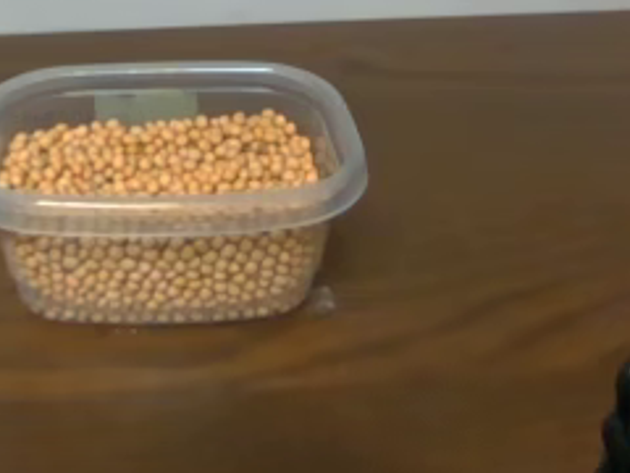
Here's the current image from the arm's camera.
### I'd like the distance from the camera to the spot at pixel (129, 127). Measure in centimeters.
36.8cm

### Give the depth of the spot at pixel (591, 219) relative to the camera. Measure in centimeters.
43.8cm

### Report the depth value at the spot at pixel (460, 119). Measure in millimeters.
512mm

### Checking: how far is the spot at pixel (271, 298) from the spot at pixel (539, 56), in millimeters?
332mm

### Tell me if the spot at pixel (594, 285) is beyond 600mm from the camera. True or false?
false

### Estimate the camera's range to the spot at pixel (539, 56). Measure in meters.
0.592m

